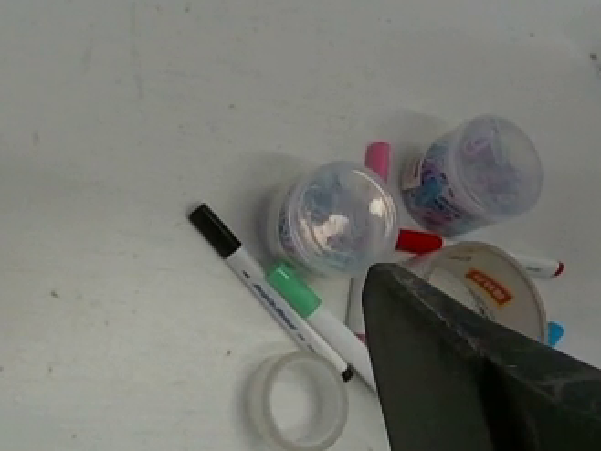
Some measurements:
1. For this image, is point (579, 201) less than 660 mm away from the camera? (yes/no)
Yes
2. Depth of point (200, 42) from the viewer? Report lengths in millimetres. A rough figure will do. Tell me briefly.
About 405 mm from the camera.
3. Is point (347, 59) in front of point (234, 378), as seen from the camera? (yes/no)
No
